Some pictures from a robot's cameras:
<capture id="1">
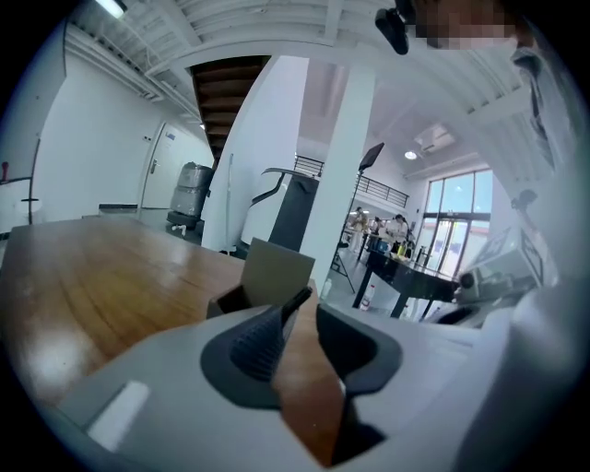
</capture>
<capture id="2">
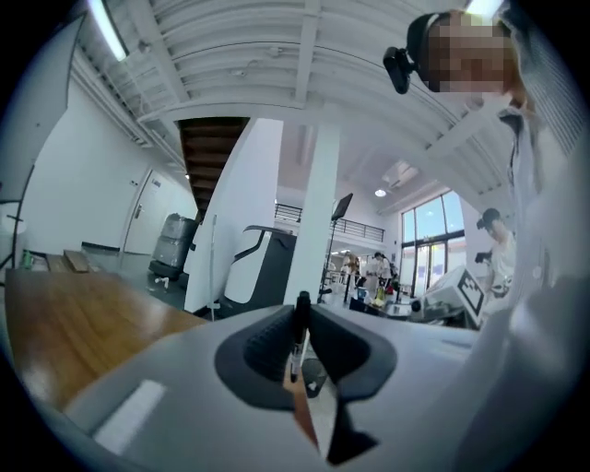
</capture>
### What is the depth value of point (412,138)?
4.1 feet

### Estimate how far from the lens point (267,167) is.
8.0 feet

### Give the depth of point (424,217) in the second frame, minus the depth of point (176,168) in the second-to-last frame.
7.9 feet

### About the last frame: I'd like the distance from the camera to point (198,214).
8.6 feet

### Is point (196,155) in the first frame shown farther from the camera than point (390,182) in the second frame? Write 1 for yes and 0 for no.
0

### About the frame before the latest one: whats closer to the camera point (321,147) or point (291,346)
Point (291,346)

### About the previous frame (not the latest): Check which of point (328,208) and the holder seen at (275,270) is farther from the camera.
Point (328,208)

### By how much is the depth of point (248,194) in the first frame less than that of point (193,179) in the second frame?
2.3 feet

